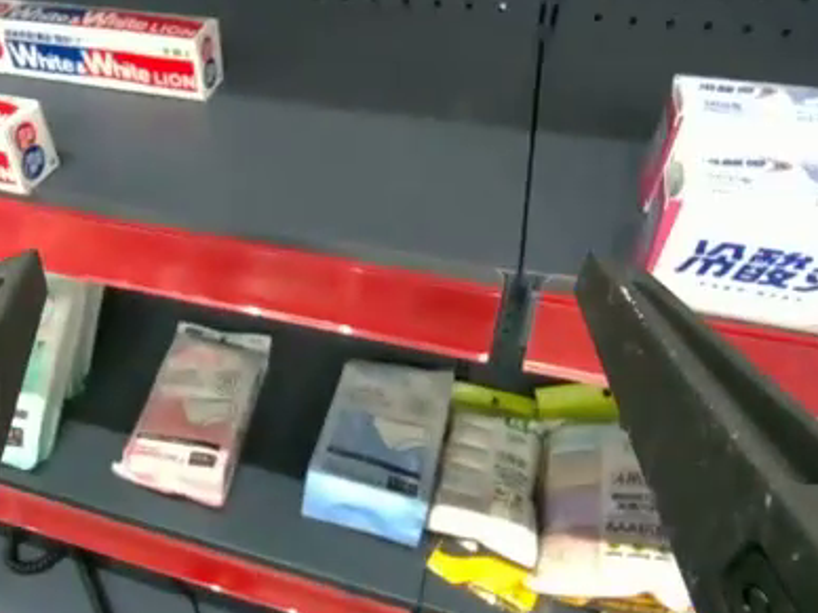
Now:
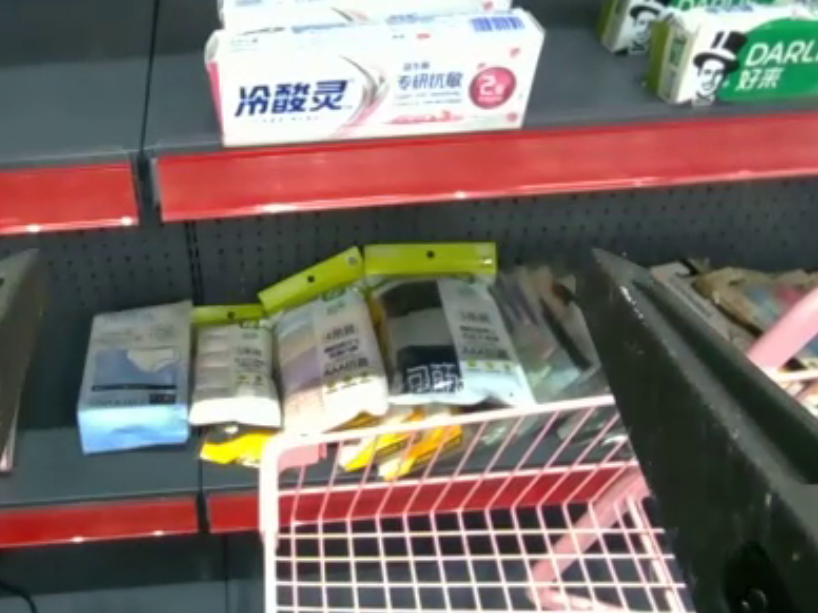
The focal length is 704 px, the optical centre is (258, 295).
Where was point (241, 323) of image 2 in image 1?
[507, 419]
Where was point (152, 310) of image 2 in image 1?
[409, 373]
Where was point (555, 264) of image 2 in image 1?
out of view
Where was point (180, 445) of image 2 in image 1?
[408, 546]
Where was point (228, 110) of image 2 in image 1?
[668, 261]
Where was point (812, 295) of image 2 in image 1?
out of view
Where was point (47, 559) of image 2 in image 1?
hidden
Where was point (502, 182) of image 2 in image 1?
out of view
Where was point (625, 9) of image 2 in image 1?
out of view
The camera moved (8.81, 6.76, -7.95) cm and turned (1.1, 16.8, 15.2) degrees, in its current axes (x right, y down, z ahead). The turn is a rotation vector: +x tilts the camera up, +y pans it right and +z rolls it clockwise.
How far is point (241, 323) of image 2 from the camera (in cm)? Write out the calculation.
Same point in image 1: (507, 419)
Lens distortion: small
With the camera's turn undone = (507, 419) rotated by (-1.1, -16.8, -15.2) degrees = (317, 386)
Parallax in x = 317 - 241 = 76 px
Pixels from centre = 317 - 258 = 59 px
Depth = (focal length · move right - pixels from centre · move ahead) / parallax = (704 · 8.81 - 59 · (-7.95)) / 76 = (6202.24 - (-469.05)) / 76 = 6671.29 / 76 = 87.8 cm
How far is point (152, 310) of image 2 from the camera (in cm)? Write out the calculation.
Same point in image 1: (409, 373)
Lens distortion: small
With the camera's turn undone = (409, 373) rotated by (-1.1, -16.8, -15.2) degrees = (219, 370)
Parallax in x = 219 - 152 = 67 px
Pixels from centre = 219 - 258 = -39 px
Depth = (focal length · move right - pixels from centre · move ahead) / parallax = (704 · 8.81 - (-39) · (-7.95)) / 67 = (6202.24 - 310.05) / 67 = 5892.19 / 67 = 87.9 cm
